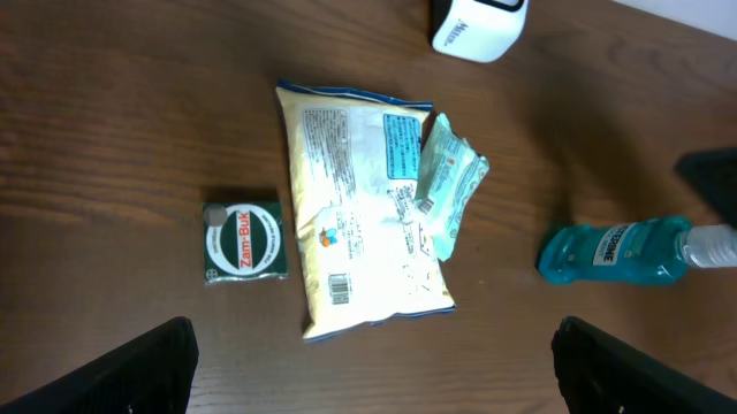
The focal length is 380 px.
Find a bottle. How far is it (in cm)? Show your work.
Location: (643, 253)
Edges: (634, 223), (640, 283)
Span in pixels = √((640 − 634)² + (283 − 223)²) = 60 px
True span ≈ 5.3 cm
Distance from the camera = focal length × true span / span in pixels = 380 × 5.3 / 60 = 33.6 cm
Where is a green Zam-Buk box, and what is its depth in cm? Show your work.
Location: (244, 225)
Edges: (204, 242), (284, 241)
Span in pixels = √((284 − 204)² + (242 − 241)²) = 80 px
True span ≈ 5.9 cm
Distance from the camera = focal length × true span / span in pixels = 380 × 5.9 / 80 = 28.0 cm
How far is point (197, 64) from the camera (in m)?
0.327
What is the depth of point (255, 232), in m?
0.296
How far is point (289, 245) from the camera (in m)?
0.328
